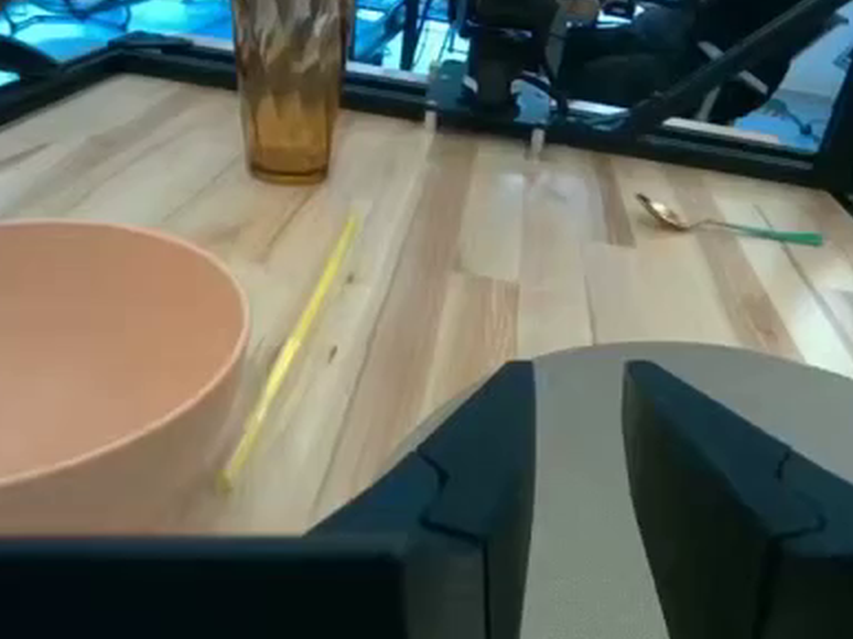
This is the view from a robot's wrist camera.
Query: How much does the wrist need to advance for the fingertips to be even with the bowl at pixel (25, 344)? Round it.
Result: Approximately 16cm
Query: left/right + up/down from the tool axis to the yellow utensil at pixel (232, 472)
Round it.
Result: Left: 13cm, then down: 12cm
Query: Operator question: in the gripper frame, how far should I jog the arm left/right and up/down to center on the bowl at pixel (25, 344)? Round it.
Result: Left: 21cm, then down: 7cm
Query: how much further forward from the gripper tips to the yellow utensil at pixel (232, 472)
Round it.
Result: Approximately 15cm
